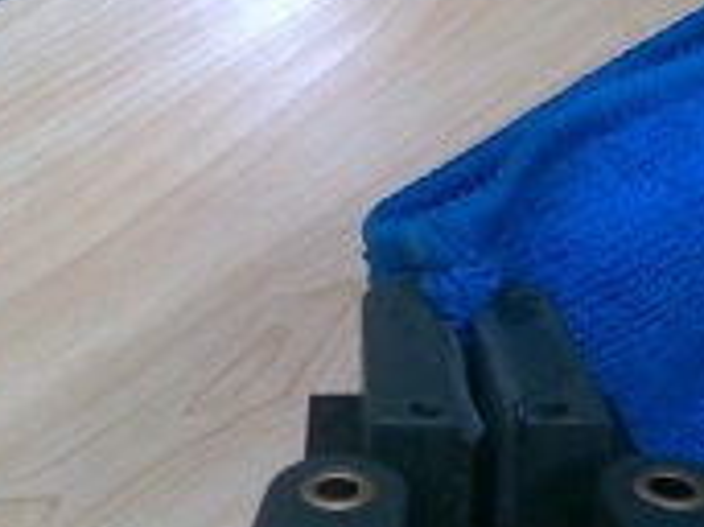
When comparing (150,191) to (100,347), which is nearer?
(100,347)

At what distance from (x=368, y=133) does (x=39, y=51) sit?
0.12 metres

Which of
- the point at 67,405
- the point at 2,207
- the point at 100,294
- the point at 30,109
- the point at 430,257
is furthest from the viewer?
the point at 30,109

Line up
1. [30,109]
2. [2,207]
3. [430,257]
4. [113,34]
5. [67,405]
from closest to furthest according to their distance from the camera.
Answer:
[430,257], [67,405], [2,207], [30,109], [113,34]

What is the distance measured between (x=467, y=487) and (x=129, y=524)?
15.8 cm

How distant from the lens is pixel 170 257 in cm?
26.5

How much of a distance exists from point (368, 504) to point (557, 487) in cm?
1.7

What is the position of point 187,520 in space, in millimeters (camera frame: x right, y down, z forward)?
(-40, 63, 216)

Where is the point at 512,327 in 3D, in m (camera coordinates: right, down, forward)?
(0.016, 0.007, 0.091)

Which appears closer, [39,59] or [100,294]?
[100,294]

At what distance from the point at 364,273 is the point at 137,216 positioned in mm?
73

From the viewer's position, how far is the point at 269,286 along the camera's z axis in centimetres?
25.8

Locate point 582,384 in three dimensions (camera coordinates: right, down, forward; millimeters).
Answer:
(21, 11, 79)

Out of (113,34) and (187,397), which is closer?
(187,397)

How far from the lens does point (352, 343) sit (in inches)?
9.67

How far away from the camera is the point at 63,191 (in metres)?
0.28

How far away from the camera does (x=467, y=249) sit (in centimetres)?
9.7

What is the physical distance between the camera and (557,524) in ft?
0.25

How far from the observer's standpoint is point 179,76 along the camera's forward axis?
1.022 ft

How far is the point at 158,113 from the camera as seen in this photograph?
30.1 cm

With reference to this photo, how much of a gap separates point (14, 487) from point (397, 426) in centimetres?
17.5

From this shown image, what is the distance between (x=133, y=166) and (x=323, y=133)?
6.2 centimetres

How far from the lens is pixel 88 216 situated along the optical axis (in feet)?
0.90
